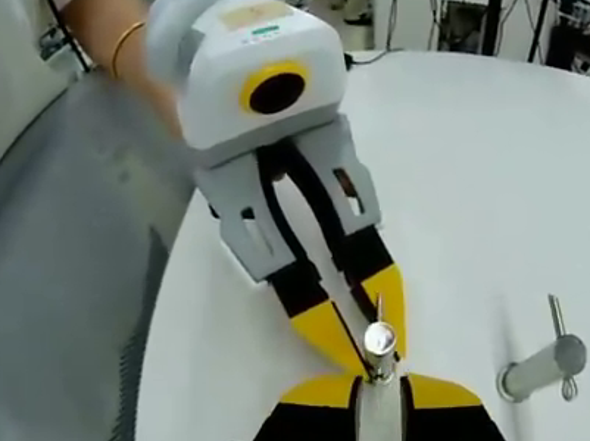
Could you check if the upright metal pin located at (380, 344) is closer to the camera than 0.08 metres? No.
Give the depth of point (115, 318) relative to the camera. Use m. 0.232
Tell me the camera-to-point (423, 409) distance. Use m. 0.072
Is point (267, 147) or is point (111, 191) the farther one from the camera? point (111, 191)
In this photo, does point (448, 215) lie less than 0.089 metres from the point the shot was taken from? No.
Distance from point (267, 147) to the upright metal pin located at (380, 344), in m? 0.105
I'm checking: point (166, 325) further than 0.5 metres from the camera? No.
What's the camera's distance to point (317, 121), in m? 0.148
